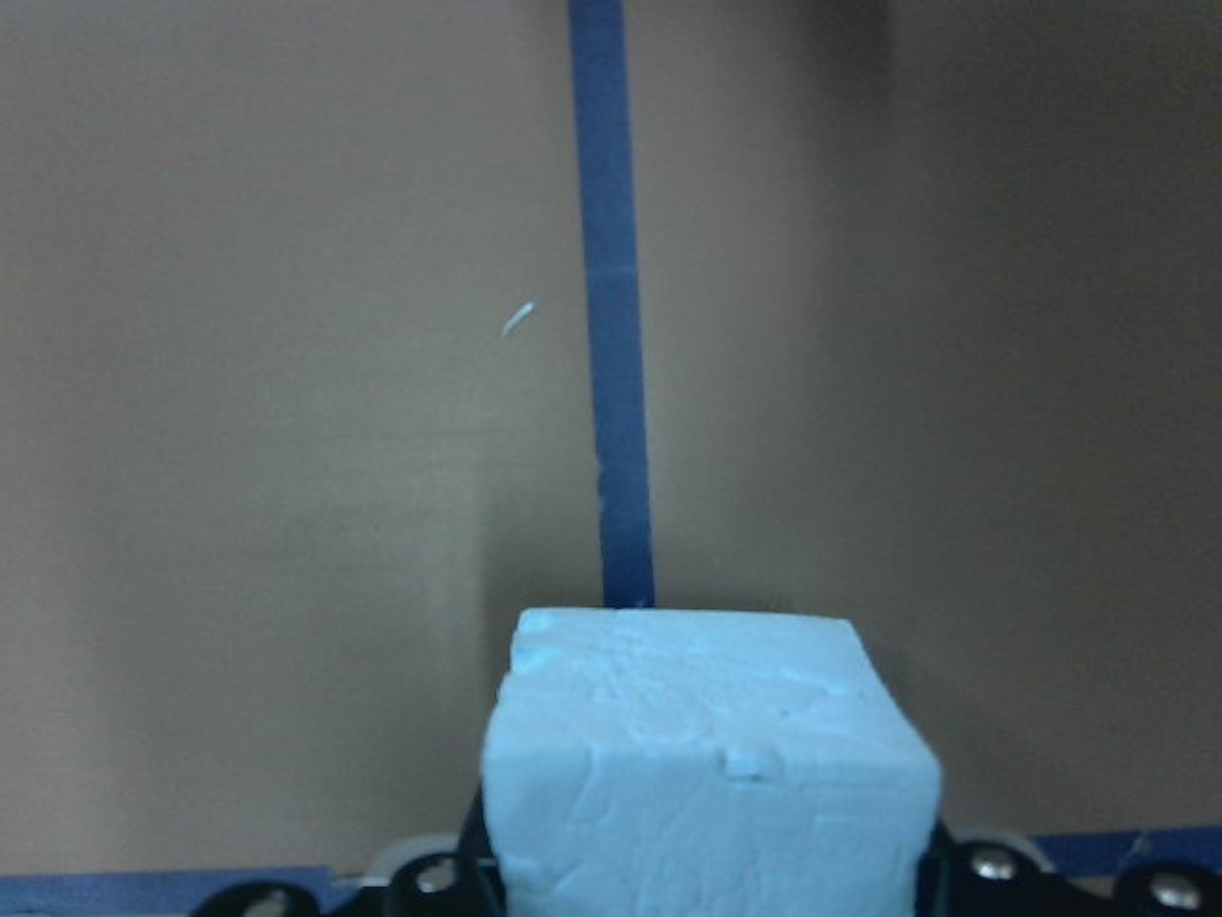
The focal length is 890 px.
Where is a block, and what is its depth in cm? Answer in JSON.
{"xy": [690, 763], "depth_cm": 11.3}
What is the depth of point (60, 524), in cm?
17.2
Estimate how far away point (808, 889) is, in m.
0.110
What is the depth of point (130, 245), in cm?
16.4
